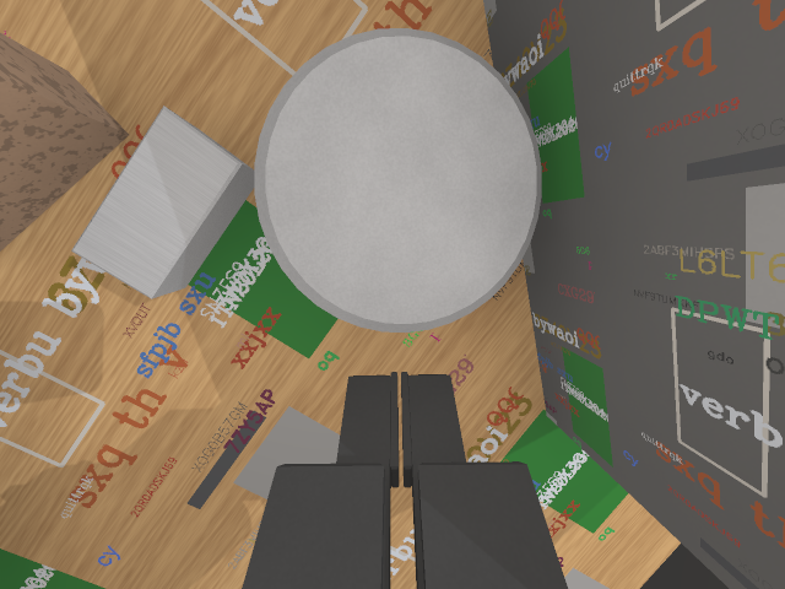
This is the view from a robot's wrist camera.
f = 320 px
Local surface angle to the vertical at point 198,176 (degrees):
90 degrees
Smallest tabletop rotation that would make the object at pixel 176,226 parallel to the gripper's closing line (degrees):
52 degrees
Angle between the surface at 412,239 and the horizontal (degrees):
0 degrees
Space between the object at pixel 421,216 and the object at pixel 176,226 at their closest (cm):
0.6 cm
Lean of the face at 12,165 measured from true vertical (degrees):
0 degrees
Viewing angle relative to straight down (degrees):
13 degrees
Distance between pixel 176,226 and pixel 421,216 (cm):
7.3 cm
